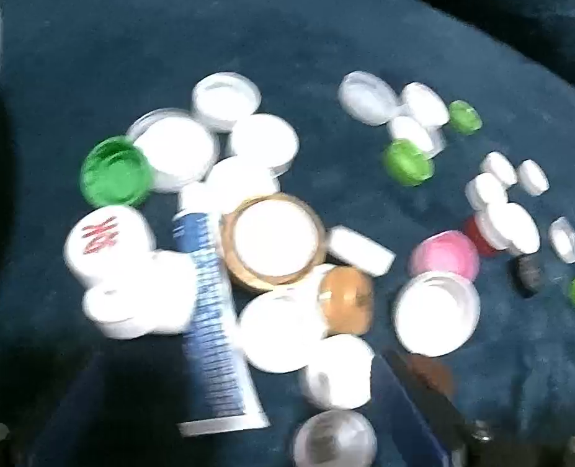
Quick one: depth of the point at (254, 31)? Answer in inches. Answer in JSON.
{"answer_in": 9.9}
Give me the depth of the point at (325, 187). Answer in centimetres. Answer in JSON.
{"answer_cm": 20.5}
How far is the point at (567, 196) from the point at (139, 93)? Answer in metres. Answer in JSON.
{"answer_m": 0.457}
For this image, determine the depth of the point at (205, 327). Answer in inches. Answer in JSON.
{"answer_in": 5.3}
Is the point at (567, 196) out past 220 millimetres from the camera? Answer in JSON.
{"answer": true}
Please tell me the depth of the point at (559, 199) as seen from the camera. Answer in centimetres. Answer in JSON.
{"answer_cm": 35.1}
